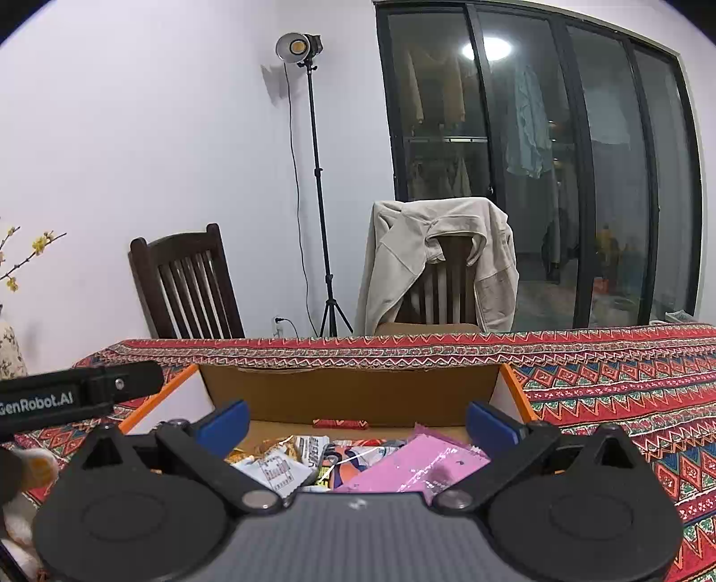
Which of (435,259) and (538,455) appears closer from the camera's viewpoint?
(538,455)

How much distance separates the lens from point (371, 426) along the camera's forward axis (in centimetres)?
32.5

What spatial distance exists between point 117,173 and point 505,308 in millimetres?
1253

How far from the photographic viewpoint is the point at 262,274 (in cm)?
136.8

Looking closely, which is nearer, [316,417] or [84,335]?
[316,417]

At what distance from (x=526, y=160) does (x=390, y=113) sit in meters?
0.99

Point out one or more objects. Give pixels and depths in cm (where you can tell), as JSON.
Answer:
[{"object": "pale flowered vase", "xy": [10, 354]}, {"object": "open cardboard box", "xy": [349, 394], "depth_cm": 31.7}]

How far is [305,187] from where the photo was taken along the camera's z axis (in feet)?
5.16

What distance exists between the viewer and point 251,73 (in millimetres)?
1191

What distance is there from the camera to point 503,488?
0.195 ft

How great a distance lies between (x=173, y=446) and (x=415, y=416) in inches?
10.60

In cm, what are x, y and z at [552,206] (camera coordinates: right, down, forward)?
(130.5, -79.2, 187.2)

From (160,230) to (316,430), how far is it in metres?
0.79

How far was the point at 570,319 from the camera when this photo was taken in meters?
1.81

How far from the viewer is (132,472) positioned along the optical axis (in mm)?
54

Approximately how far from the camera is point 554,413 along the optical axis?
0.30 meters

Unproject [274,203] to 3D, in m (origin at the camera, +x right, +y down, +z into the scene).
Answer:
(-0.400, -0.562, 1.461)

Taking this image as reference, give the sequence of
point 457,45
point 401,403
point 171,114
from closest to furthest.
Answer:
point 401,403 → point 171,114 → point 457,45
